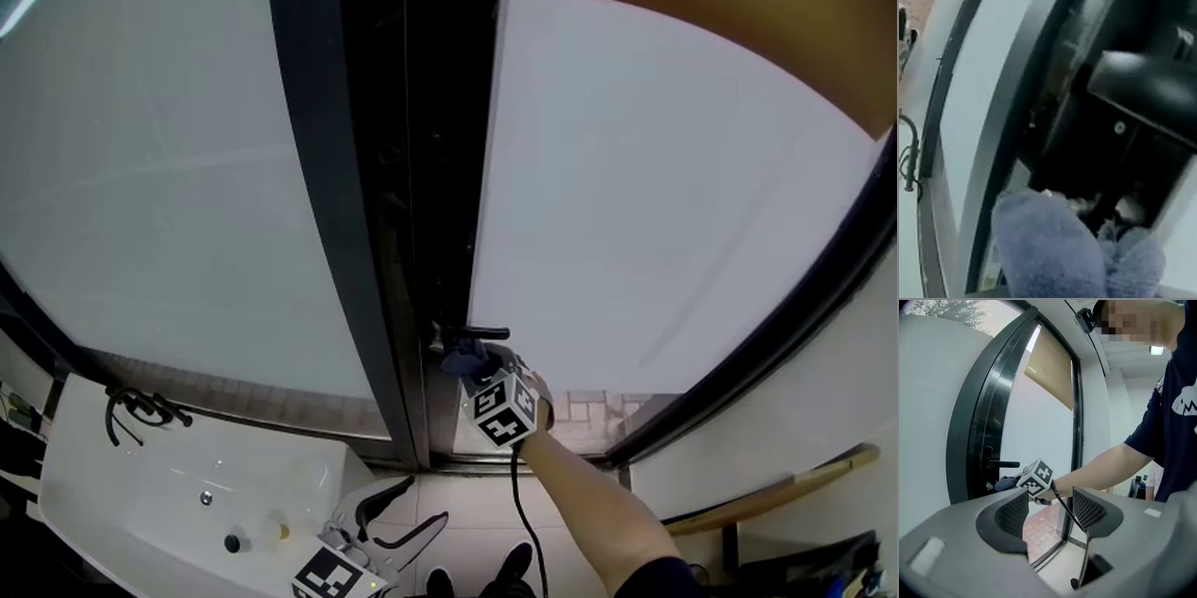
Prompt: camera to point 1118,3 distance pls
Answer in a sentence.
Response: The range from the camera to point 1118,3 is 12.0 cm.

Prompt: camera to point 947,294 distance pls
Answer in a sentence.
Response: The range from the camera to point 947,294 is 83.4 cm.

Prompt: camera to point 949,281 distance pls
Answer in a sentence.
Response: The range from the camera to point 949,281 is 81.7 cm.

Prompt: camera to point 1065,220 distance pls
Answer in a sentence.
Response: The range from the camera to point 1065,220 is 7.9 cm.

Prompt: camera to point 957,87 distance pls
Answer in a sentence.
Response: The range from the camera to point 957,87 is 118.6 cm.

